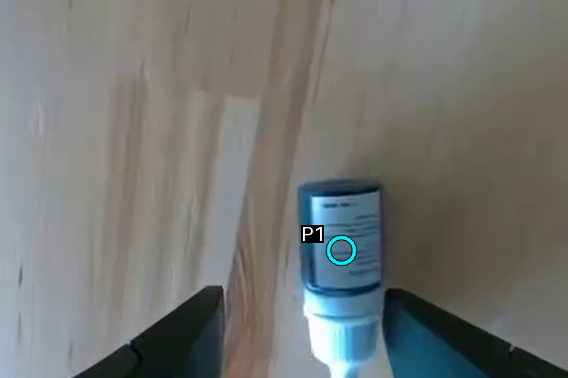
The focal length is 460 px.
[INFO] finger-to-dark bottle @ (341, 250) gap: 0.7 inches
